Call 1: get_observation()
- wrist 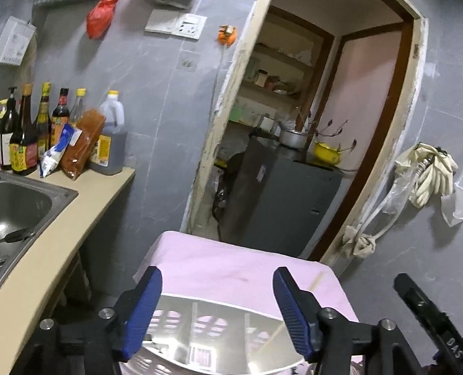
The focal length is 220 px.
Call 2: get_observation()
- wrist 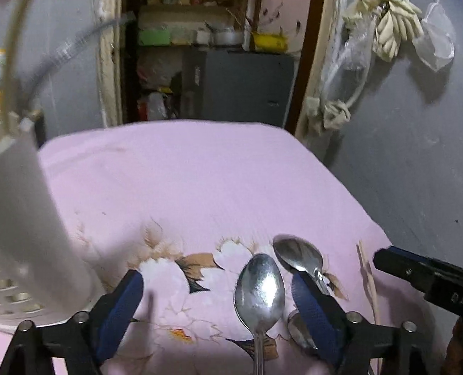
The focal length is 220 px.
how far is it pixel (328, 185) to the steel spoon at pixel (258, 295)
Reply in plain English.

The 3D distance between pixel (328, 185) and the steel spoon at pixel (258, 295) comes to 8.2 inches.

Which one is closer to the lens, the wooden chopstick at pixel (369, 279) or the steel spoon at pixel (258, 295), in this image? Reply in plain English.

In the depth comparison of the wooden chopstick at pixel (369, 279) and the steel spoon at pixel (258, 295), the closer one is the steel spoon.

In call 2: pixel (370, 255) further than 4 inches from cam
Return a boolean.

true

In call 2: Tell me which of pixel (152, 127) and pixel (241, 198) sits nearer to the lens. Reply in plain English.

Looking at pixel (152, 127) and pixel (241, 198), the camera sits closer to pixel (241, 198).

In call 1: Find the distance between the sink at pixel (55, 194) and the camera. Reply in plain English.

The picture puts the sink at pixel (55, 194) at a depth of 16.3 inches.

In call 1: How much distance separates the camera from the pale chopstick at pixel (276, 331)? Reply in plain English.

The pale chopstick at pixel (276, 331) is at a depth of 7.9 inches.

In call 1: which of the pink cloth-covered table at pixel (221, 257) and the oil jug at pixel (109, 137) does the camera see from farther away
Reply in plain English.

Of the pink cloth-covered table at pixel (221, 257) and the oil jug at pixel (109, 137), the one farther from the camera is the oil jug.

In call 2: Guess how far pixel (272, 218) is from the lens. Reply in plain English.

Relative to the camera, pixel (272, 218) sits at a depth of 8.4 inches.

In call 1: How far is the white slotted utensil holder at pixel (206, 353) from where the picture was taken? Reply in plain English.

From the lens, the white slotted utensil holder at pixel (206, 353) is about 8.9 inches away.

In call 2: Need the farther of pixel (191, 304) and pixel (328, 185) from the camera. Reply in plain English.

When pixel (191, 304) and pixel (328, 185) are compared by camera distance, the farther is pixel (328, 185).

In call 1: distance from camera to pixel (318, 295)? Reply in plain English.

From where the picture was taken, pixel (318, 295) is about 16.9 inches away.

